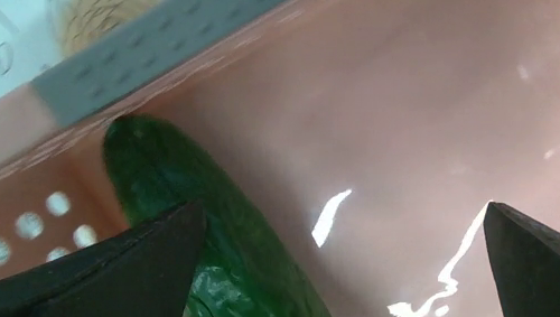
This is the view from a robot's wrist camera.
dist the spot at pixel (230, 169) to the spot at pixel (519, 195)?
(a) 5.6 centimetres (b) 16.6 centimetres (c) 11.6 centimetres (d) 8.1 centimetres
(c)
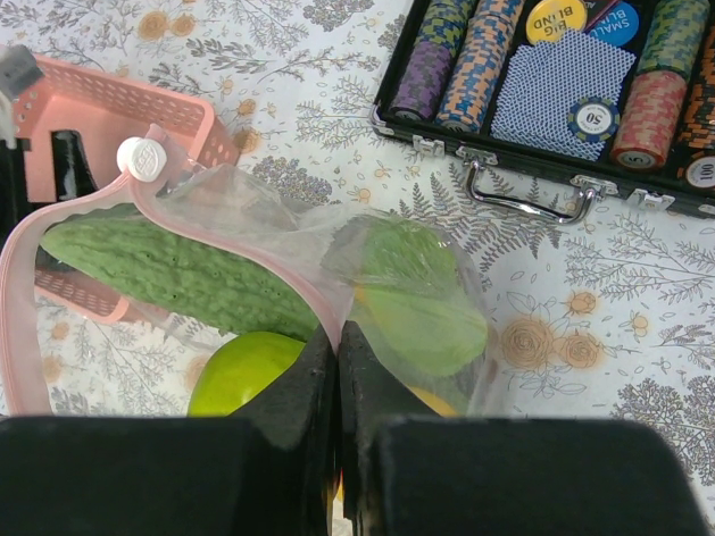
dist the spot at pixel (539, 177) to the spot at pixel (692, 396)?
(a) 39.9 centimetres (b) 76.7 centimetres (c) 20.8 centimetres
(c)
